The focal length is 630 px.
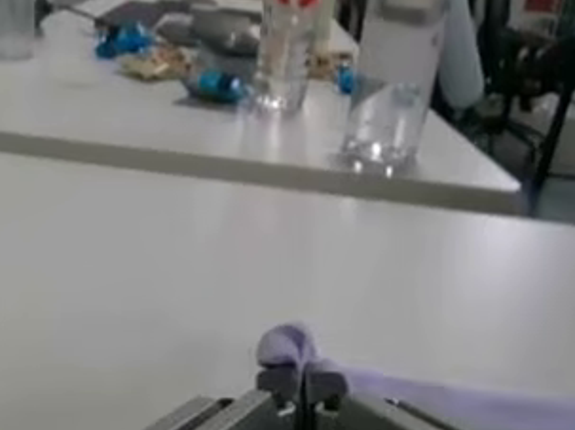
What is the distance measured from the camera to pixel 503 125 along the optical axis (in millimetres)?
3740

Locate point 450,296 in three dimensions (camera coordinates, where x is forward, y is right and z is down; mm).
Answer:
(349, 90, 45)

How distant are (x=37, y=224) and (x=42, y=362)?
0.127 metres

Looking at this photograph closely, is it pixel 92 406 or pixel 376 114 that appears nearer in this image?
pixel 92 406

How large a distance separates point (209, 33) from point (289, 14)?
0.823 feet

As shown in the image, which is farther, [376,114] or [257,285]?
[376,114]

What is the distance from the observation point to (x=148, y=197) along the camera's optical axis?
41.0 centimetres

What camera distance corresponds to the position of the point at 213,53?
80.3cm

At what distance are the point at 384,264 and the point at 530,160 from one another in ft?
11.343

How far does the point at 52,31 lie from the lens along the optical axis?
932mm

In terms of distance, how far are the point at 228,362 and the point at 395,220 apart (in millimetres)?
207

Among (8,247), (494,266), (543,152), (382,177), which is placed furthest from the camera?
(543,152)

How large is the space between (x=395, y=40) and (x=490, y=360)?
0.305 meters

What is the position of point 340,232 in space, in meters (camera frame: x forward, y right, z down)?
(0.407, 0.034, 0.011)

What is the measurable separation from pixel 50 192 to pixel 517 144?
374.1 centimetres

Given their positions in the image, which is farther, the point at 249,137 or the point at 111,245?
the point at 249,137

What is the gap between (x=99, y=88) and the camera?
0.665 metres

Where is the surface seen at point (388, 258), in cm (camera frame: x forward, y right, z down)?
(38.0, 6.0, 2.6)

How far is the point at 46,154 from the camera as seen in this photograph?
49.4 cm

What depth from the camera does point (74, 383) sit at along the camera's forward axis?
0.239 m

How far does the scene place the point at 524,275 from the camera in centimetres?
38.5

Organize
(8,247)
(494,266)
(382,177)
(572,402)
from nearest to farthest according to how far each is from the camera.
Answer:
(572,402)
(8,247)
(494,266)
(382,177)

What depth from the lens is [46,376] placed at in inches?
9.42
